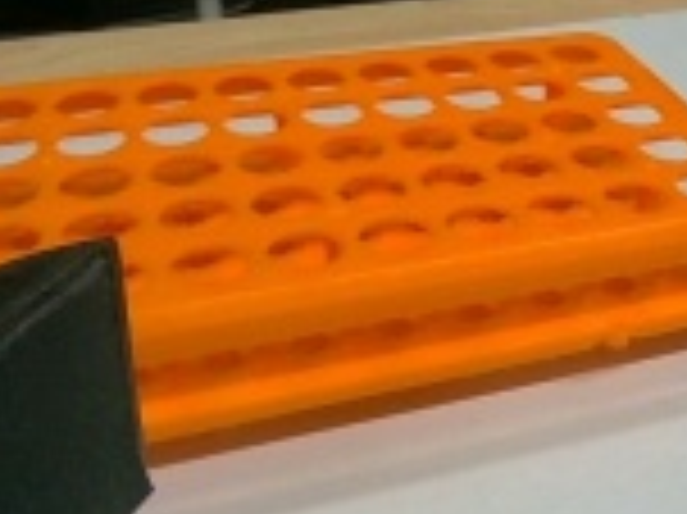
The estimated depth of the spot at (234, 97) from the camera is 12.3 in.
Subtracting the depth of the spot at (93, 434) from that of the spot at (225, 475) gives 6.5 in.
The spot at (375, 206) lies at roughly 10.2 in from the camera.
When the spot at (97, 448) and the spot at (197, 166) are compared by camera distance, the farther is the spot at (197, 166).
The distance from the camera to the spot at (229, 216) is 10.2 in.
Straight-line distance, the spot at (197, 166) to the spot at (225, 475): 3.4 in.
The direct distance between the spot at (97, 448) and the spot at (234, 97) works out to 9.3 in.
